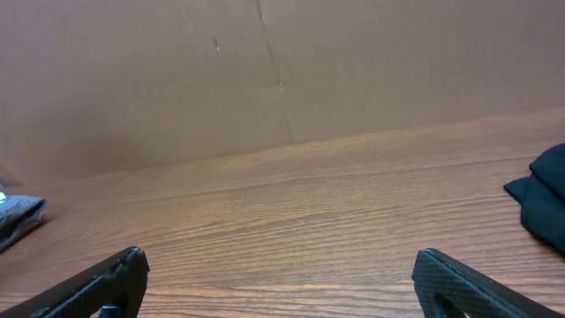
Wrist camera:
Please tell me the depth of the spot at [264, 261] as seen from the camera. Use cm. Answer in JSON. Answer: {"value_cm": 35.1}
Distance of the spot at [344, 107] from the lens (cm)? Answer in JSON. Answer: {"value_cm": 58.8}
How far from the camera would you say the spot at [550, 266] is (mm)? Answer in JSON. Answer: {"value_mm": 262}
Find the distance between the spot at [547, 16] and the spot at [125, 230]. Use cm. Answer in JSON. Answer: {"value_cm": 78.6}
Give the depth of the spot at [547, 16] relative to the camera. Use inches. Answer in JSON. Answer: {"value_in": 18.3}
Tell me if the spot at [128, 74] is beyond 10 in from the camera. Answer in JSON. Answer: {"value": true}
